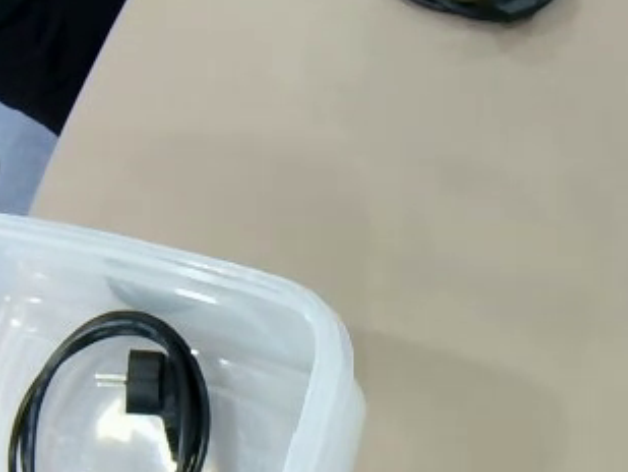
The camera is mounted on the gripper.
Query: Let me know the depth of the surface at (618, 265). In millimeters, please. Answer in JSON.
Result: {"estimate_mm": 388}
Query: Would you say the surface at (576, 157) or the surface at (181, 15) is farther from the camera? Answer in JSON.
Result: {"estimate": "surface at (181, 15)"}
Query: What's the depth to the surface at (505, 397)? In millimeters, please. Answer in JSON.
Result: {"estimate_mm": 380}
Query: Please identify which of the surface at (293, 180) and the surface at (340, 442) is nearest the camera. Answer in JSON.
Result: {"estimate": "surface at (340, 442)"}
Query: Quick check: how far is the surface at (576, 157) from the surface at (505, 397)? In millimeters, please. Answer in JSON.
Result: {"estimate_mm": 154}
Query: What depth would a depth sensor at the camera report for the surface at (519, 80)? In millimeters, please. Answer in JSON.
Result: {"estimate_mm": 462}
